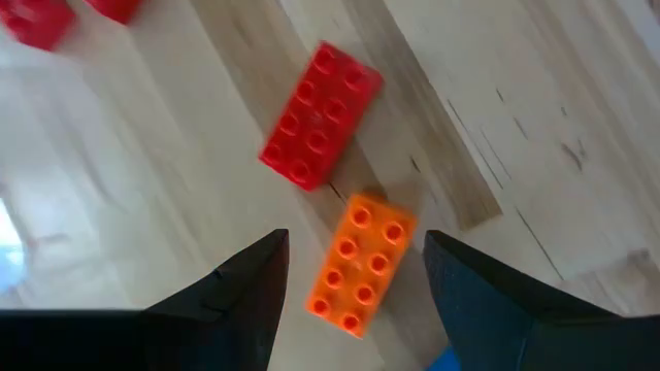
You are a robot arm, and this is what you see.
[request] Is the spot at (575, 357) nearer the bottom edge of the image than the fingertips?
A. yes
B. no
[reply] A
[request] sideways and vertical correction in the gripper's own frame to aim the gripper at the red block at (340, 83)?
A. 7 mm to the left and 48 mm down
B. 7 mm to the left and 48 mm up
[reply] B
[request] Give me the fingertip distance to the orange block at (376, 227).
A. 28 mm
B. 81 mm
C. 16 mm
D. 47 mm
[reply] D
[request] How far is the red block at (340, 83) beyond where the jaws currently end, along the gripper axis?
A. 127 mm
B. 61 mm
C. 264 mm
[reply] B
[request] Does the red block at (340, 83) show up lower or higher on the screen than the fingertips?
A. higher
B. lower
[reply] A
